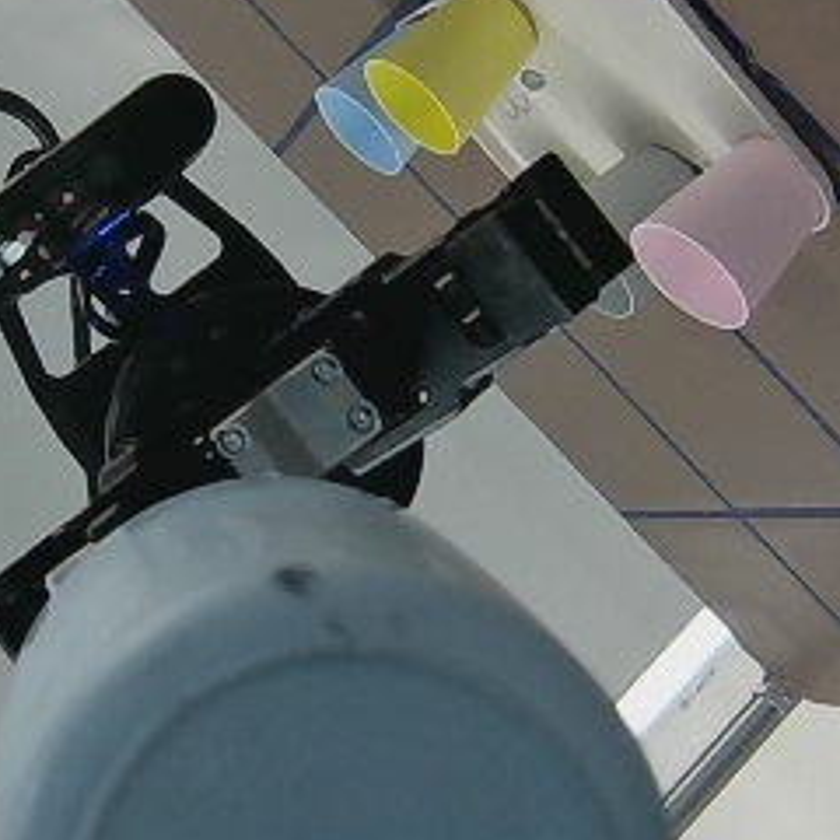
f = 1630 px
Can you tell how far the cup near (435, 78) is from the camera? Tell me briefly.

The depth of the cup near (435, 78) is 0.965 metres.

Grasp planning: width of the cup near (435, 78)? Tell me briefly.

The width across the cup near (435, 78) works out to 0.067 metres.

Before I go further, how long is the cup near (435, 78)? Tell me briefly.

The physical length of the cup near (435, 78) comes to roughly 0.102 metres.

